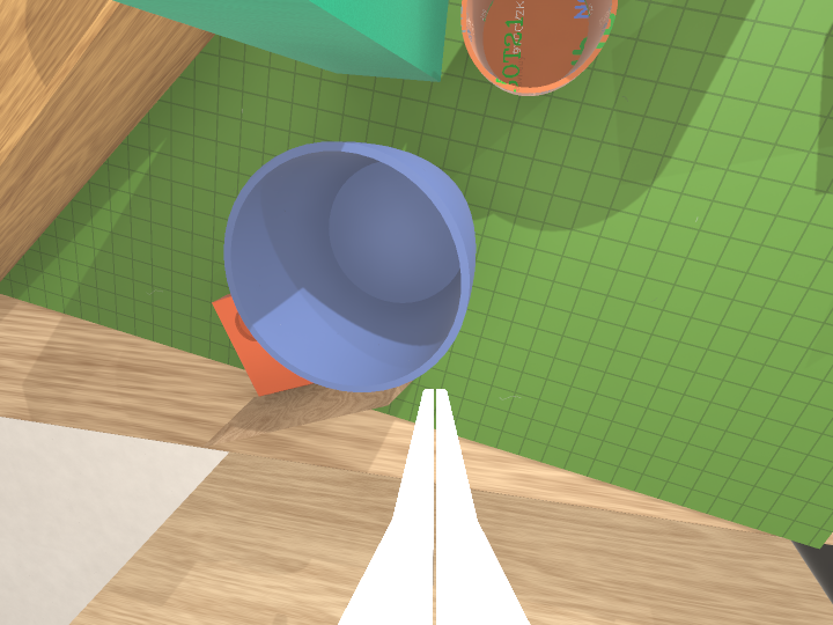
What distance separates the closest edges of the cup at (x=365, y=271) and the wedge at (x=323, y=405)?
approx. 26 mm

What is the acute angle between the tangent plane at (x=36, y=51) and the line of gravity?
approx. 90°

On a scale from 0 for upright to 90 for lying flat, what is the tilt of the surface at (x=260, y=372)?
approx. 90°

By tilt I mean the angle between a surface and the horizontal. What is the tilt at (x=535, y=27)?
approx. 0°

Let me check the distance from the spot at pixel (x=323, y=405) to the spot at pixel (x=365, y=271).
approx. 72 mm

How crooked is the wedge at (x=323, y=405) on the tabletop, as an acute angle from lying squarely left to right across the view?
approx. 21°

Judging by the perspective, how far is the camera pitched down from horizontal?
approx. 66°

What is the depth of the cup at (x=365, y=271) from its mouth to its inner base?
approx. 76 mm

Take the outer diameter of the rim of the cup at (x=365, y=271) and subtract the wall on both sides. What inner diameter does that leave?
approx. 83 mm

